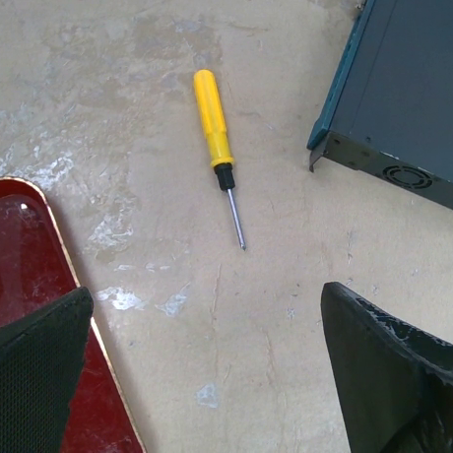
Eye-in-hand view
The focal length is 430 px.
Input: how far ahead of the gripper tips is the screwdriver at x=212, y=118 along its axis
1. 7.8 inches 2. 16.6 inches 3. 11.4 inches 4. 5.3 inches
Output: 1. 7.8 inches
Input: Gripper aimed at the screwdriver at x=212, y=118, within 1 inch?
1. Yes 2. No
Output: 2. No
